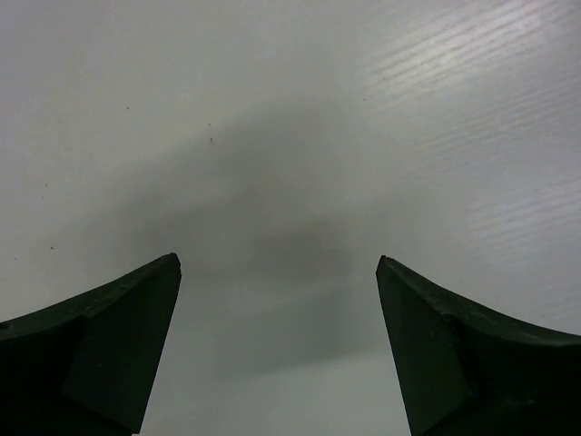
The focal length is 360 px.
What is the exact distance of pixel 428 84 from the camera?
15.5cm

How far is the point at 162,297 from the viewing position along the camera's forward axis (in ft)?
0.429

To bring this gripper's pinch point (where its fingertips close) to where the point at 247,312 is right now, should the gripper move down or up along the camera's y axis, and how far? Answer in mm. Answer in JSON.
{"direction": "down", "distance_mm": 35}

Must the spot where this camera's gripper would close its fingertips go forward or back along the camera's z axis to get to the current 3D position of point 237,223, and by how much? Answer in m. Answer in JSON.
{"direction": "forward", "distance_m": 0.037}

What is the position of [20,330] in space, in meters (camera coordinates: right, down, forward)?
(-0.056, 0.023, 0.072)

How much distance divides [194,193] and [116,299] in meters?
0.094

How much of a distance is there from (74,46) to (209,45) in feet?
0.225

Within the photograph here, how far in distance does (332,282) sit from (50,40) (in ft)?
0.609

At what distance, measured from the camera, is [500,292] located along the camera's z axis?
177 mm

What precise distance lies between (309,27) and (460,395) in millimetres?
149

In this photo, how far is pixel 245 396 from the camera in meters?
0.217

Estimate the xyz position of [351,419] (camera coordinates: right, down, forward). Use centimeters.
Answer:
(3.5, 12.0, 21.2)

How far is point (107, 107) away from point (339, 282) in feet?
0.489

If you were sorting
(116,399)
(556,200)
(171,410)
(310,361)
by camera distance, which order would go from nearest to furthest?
(116,399), (556,200), (310,361), (171,410)

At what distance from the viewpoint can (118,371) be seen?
99 millimetres

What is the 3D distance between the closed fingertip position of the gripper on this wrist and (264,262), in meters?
0.042

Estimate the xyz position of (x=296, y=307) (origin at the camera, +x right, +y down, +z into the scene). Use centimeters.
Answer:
(0.1, 4.9, 19.5)

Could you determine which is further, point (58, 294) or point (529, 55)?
point (58, 294)

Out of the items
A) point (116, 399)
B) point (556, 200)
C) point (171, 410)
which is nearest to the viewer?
point (116, 399)

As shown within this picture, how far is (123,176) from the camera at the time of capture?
0.615ft

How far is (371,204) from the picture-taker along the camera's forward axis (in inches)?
6.84

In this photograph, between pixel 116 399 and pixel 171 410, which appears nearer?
pixel 116 399

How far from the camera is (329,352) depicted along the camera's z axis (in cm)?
20.1

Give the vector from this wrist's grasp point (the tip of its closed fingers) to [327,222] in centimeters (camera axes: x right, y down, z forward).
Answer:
(2.4, -1.6, 3.0)

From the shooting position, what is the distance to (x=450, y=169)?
0.164 meters

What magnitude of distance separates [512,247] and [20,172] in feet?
0.857
